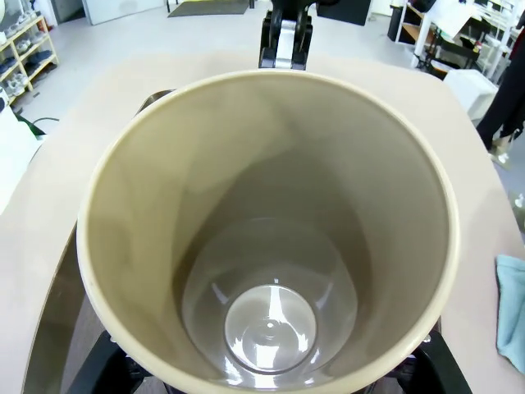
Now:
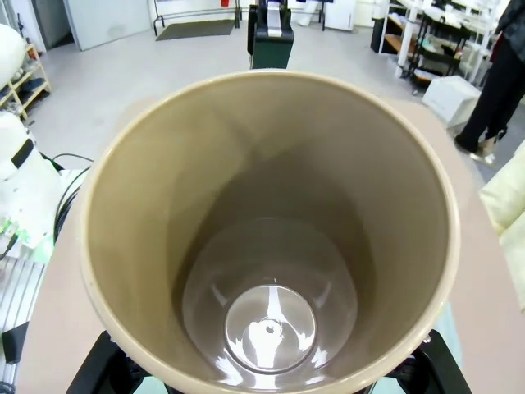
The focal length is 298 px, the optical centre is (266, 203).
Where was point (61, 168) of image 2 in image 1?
[43, 133]
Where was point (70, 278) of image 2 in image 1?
[12, 245]
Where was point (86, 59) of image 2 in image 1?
[96, 33]
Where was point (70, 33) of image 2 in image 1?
[82, 7]
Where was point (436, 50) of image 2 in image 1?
[455, 42]
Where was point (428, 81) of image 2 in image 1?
[444, 73]
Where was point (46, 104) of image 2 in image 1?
[52, 77]
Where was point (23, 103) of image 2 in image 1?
[29, 74]
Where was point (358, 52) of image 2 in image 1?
[375, 39]
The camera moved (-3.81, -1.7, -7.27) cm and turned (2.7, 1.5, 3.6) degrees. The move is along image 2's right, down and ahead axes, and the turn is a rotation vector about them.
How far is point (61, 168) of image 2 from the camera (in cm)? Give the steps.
Same point in image 1: (43, 133)
Lens distortion: too large to triangulate
Estimated depth ≈ 60.3 cm
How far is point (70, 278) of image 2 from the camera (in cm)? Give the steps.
Same point in image 1: (12, 245)
Lens distortion: too large to triangulate
Estimated depth ≈ 28.9 cm
